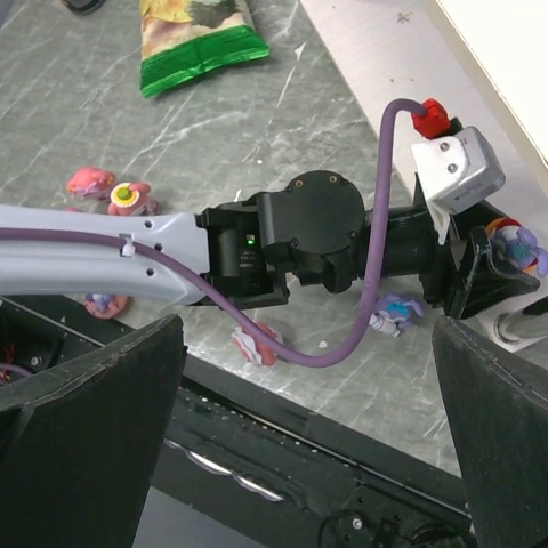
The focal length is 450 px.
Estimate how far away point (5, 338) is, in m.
0.578
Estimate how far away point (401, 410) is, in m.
0.484
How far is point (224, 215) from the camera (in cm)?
33.1
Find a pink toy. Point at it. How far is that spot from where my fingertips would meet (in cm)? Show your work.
Where the fingertips would meet: pixel (307, 327), depth ≈ 14.9 cm
Pink toy: pixel (90, 182), depth ≈ 55.7 cm
Forward = object depth - fingertip depth = 55.7 - 14.9 = 40.8 cm
Right of the fingertips ≈ -28.5 cm
Down from the fingertips ≈ -13.0 cm
Total distance = √(forward² + right² + down²) = √(40.8² + (-28.5)² + (-13.0)²) = 51.4 cm
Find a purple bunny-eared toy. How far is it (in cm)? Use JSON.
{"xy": [395, 311], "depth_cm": 45.0}
